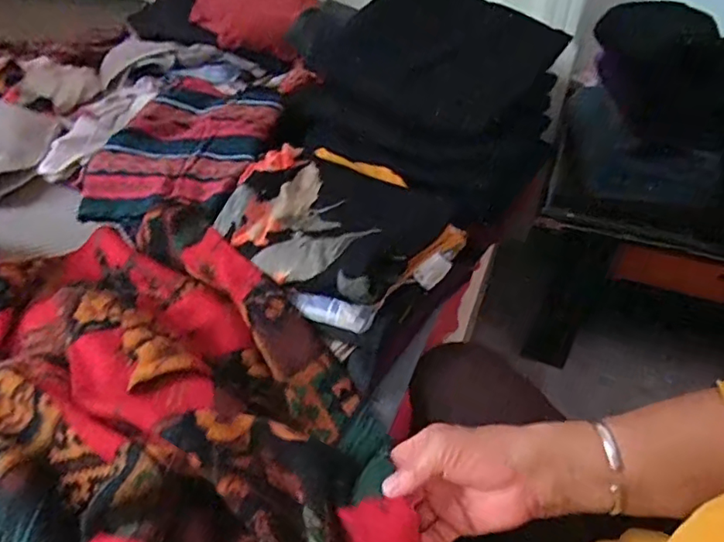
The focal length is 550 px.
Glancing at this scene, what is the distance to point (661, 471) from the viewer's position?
0.366m

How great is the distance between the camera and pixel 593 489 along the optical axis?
1.239ft

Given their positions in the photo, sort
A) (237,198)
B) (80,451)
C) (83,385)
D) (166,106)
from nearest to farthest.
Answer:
(80,451)
(83,385)
(237,198)
(166,106)

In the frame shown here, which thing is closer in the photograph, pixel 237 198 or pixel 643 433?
pixel 643 433

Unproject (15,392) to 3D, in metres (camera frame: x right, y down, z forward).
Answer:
(-0.289, 0.101, 0.454)

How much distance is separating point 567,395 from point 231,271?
32.49 inches

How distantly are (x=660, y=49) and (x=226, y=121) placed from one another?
0.689 metres

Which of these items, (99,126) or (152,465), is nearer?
(152,465)

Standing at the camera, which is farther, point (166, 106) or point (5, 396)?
point (166, 106)

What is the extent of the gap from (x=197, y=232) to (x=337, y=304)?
194 mm

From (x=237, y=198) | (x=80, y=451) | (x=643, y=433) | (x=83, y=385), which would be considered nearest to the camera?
(x=643, y=433)

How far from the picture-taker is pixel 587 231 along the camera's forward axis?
82.5 centimetres

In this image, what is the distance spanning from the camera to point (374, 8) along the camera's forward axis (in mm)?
748

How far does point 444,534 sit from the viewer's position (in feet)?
1.356

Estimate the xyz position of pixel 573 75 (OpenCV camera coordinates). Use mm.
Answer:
(387, -358, 1003)

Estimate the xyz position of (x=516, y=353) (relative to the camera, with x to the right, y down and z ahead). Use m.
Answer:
(0.305, 0.163, 1.085)

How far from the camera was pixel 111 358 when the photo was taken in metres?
0.501

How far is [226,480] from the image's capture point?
396mm

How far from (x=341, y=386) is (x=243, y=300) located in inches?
5.15

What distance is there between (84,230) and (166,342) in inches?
13.16

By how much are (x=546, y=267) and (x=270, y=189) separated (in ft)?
1.752

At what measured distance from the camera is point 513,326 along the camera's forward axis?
1052 millimetres

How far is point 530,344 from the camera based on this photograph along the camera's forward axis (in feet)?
3.494
